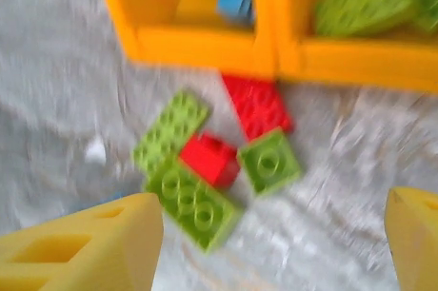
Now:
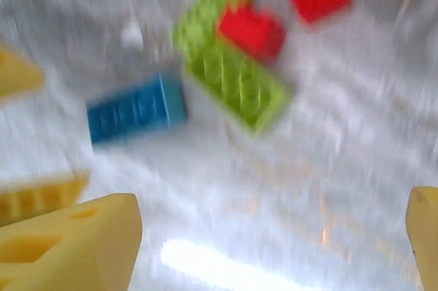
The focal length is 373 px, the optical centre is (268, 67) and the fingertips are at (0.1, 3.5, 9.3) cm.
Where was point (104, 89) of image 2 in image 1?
[65, 205]
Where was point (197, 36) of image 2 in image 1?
[157, 155]
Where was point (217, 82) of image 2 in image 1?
[173, 198]
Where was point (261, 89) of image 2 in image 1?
[213, 210]
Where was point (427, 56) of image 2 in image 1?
[357, 174]
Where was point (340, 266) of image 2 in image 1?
out of view
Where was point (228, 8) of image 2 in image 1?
[185, 130]
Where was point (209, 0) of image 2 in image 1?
[169, 121]
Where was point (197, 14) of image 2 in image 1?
[157, 134]
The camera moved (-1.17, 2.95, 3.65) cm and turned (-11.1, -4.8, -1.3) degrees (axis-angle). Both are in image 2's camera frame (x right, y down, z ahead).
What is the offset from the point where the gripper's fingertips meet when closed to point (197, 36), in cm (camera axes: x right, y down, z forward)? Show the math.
Same point in image 1: (157, 155)
Lens distortion: small
Without the rotation = (157, 155) rotated by (11.1, 4.8, 1.3) degrees = (192, 78)
Disparity in y = 78 - 36 = 42 px
Pixels from centre = 78 - 67 = 11 px
Depth = (focal length · move down - pixels from centre · move ahead) / disparity = (373 · 2.95 - 11 · 3.65) / 42 = (1100.35 - 40.15) / 42 = 1060.2 / 42 = 25.2 cm
Right of the camera = (x - centre x) · depth / focal length = (197 - 268) · 25.2 / 373 = -4.8 cm
Down from the camera = (y - centre y) · depth / focal length = (36 - 67) · 25.2 / 373 = -2.1 cm
From the fingertips = (right, down, depth) - fingertips = (-4.8, -2.1, 25.2) - (0.1, 3.5, 9.3) = (-4.9, -5.6, 15.9) cm
If I closed now, would that point be between the fingertips? no
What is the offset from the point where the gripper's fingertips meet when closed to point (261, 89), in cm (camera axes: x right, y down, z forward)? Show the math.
Same point in image 1: (213, 210)
Lens distortion: small
Without the rotation = (213, 210) rotated by (11.1, 4.8, 1.3) degrees = (244, 130)
Disparity in y = 130 - 89 = 41 px
Pixels from centre = 130 - 67 = 63 px
Depth = (focal length · move down - pixels from centre · move ahead) / disparity = (373 · 2.95 - 63 · 3.65) / 41 = (1100.35 - 229.95) / 41 = 870.4 / 41 = 21.2 cm
Right of the camera = (x - centre x) · depth / focal length = (261 - 268) · 21.2 / 373 = -0.4 cm
Down from the camera = (y - centre y) · depth / focal length = (89 - 67) · 21.2 / 373 = 1.3 cm
From the fingertips = (right, down, depth) - fingertips = (-0.4, 1.3, 21.2) - (0.1, 3.5, 9.3) = (-0.5, -2.2, 11.9) cm
If I closed now, would that point be between the fingertips? no
